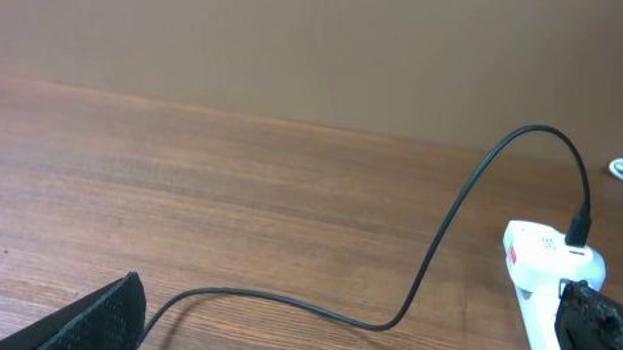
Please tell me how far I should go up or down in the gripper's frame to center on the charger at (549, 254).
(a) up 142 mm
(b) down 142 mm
b
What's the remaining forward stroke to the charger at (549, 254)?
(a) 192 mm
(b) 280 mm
a
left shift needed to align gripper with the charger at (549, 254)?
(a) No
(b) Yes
a
